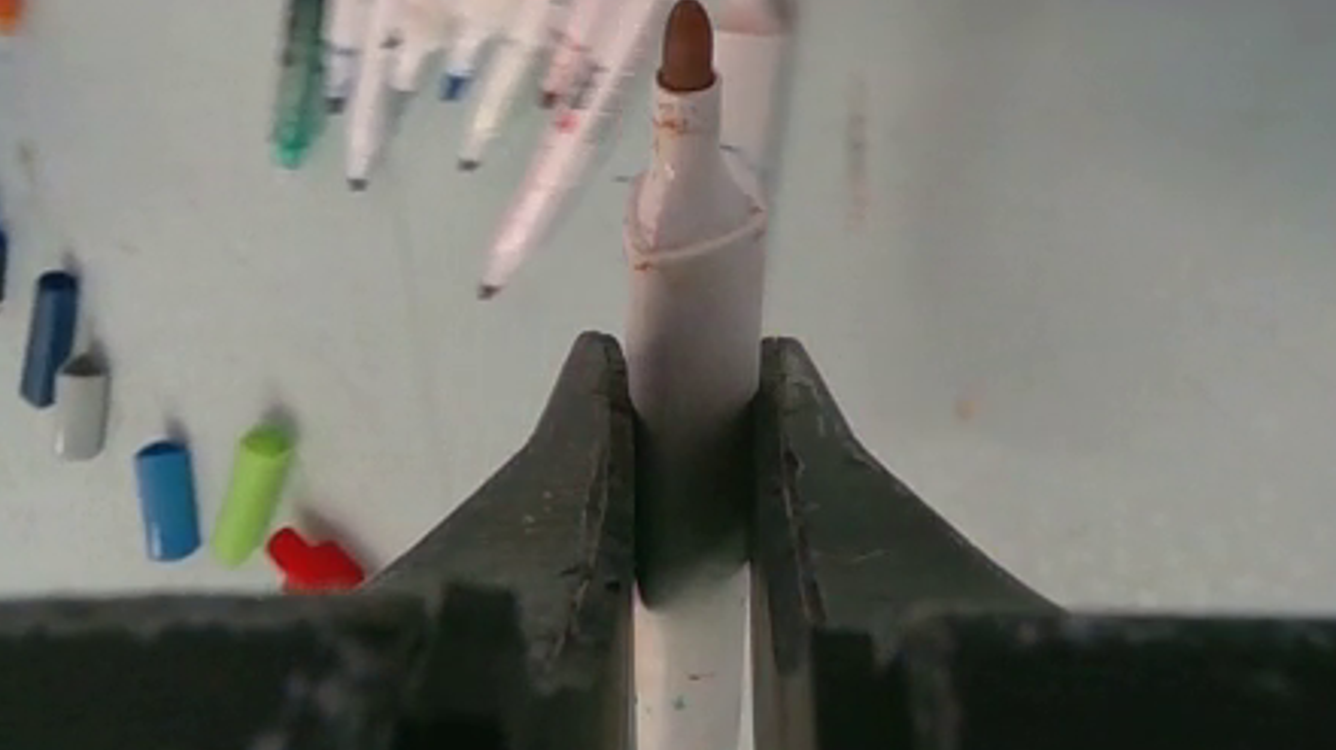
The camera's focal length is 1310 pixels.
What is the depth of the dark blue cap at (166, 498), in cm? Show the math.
Real span ~ 3.2 cm
Opposite edges: (158, 441), (176, 558)
Span in pixels = sqrt((176 - 158)**2 + (558 - 441)**2) = 118 px
Depth = focal length * real span / span in pixels = 1310 * 3.2 / 118 = 35.5 cm
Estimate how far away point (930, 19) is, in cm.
18.6
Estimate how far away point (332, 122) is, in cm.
27.9
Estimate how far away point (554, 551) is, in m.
0.087
